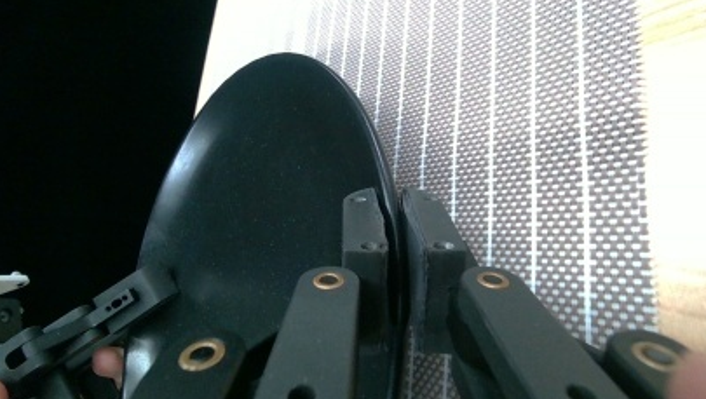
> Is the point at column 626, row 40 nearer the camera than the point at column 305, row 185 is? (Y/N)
Y
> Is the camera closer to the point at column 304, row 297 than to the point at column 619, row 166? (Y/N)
Y
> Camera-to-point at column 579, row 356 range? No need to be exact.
5 cm
